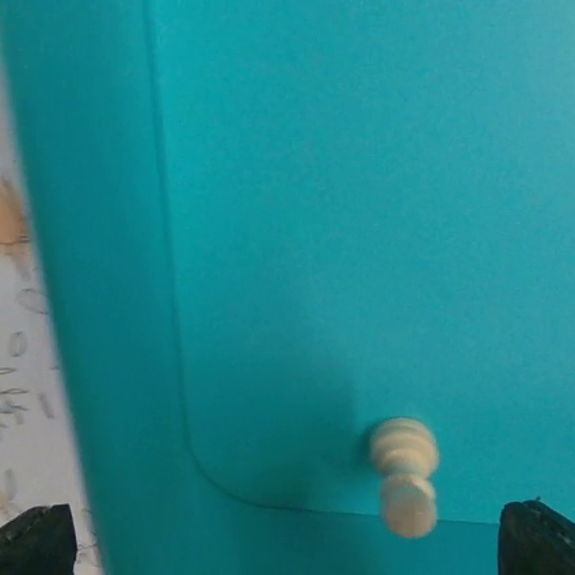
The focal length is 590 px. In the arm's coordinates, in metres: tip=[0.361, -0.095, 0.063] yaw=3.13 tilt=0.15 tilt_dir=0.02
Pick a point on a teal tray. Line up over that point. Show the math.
Teal tray: pixel (468, 216)
Spot straight below the gripper: (315, 378)
Offset right in the picture: about 0.031 m
Offset up in the picture: about 0.039 m
Picture right, in the arm's axes = (cos(yaw), sin(yaw)) = (cos(3.13), sin(3.13)) = (-1.000, 0.012)
Picture up, in the arm's axes = (-sin(yaw), cos(yaw)) = (-0.012, -1.000)
Move = offset right * picture right + offset up * picture up = 0.031 * (-1.000, 0.012) + 0.039 * (-0.012, -1.000) = (-0.031, -0.039) m
Goal = tip + move = (0.361, -0.095) + (-0.031, -0.039) = (0.330, -0.134) m
Distance to move = sqrt((-0.031)^2 + (-0.039)^2) = 0.050 m
Lined up before moving (within 0.02 m)? 0.050 >= 0.02, so no
